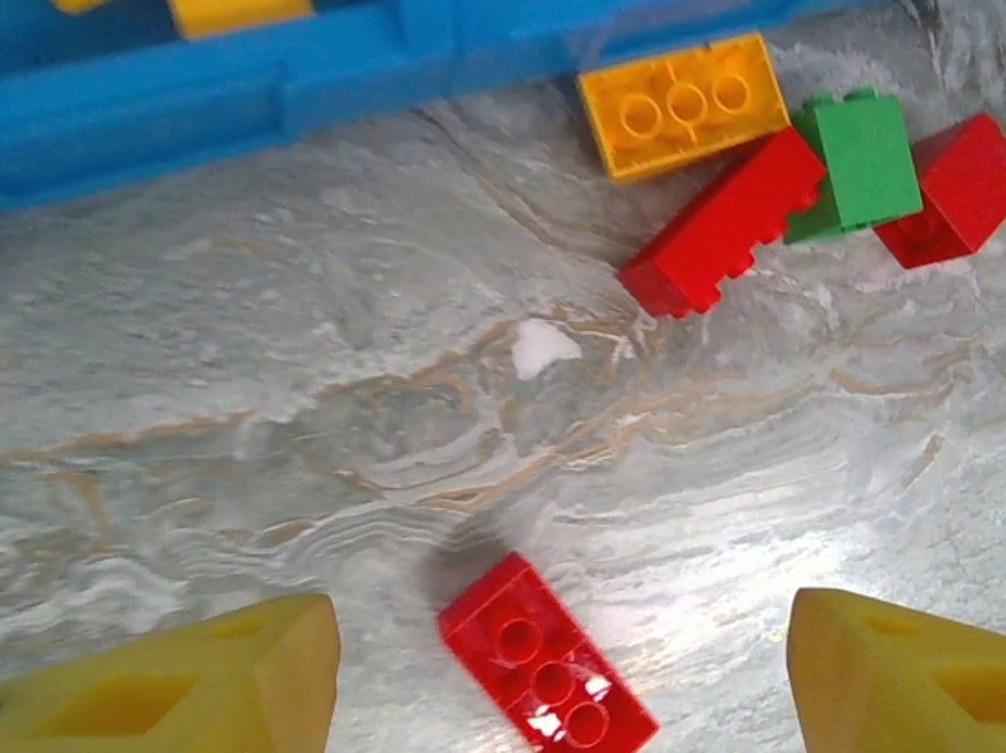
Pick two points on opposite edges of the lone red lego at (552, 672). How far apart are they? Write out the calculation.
Real span ≈ 3.1 cm
Edge pixels: (503, 713), (590, 641)
Apparent span = √((590 - 503)² + (713 - 641)²) = 113 px
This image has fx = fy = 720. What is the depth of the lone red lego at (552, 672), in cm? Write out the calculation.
Distance from the camera = focal length · real span / apparent span = 720 · 3.1 / 113 = 19.8 cm
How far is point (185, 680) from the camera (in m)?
0.069
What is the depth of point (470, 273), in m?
0.223
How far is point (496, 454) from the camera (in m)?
0.222
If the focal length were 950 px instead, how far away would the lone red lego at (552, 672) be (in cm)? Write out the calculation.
Distance from the camera = focal length · real span / apparent span = 950 · 3.1 / 113 = 26.1 cm
